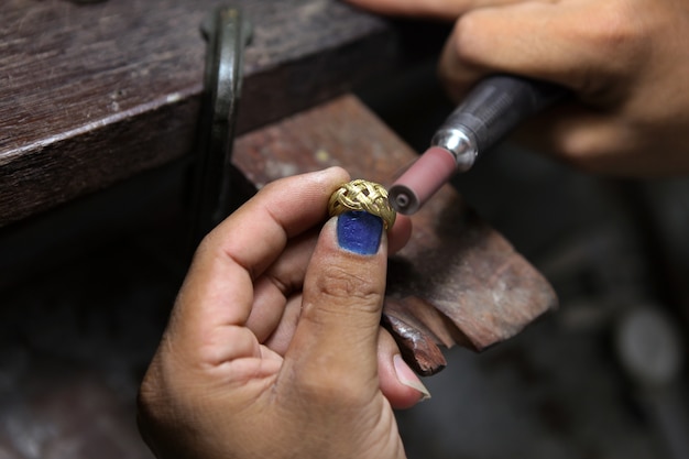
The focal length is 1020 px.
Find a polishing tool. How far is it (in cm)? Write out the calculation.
Position in the image: (471, 134)
Edge pixels: (392, 203), (544, 82)
Apparent size = sqrt((544 - 392)^2 + (203 - 82)^2) = 194 px
Physical size: about 6.9 cm
Depth = focal length * physical size / apparent size = 1020 * 6.9 / 194 = 36.3 cm
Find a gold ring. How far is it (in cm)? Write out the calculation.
Position in the image: (362, 200)
Edge pixels: (332, 194), (396, 212)
Apparent size = sqrt((396 - 332)^2 + (212 - 194)^2) = 66 px
Physical size: about 2.1 cm
Depth = focal length * physical size / apparent size = 1020 * 2.1 / 66 = 32.5 cm
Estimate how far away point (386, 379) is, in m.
0.342
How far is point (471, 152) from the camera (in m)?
0.361
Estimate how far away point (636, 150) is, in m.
0.421
